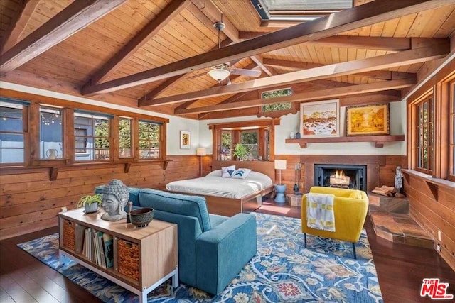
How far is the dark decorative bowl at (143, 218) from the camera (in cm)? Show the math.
Edge pixels: (129, 217), (153, 217)
Real size ≈ 22.0 cm
Apparent size = 153 - 129 = 24 px
Focal length ≈ 210 px
Distance = focal length * real size / apparent size = 210 * 22.0 / 24 = 192.5 cm
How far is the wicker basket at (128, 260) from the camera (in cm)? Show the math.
Edge pixels: (129, 241), (129, 278)
Real size ≈ 32.5 cm
Apparent size = 278 - 241 = 37 px
Distance = focal length * real size / apparent size = 210 * 32.5 / 37 = 184.5 cm
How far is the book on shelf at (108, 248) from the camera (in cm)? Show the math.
Edge pixels: (107, 234), (108, 268)
Real size ≈ 33.4 cm
Apparent size = sqrt((108 - 107)^2 + (268 - 234)^2) = 34 px
Distance = focal length * real size / apparent size = 210 * 33.4 / 34 = 206.3 cm
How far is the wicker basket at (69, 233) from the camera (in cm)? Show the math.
Edge pixels: (69, 220), (69, 249)
Real size ≈ 33.3 cm
Apparent size = 249 - 220 = 29 px
Distance = focal length * real size / apparent size = 210 * 33.3 / 29 = 241.1 cm
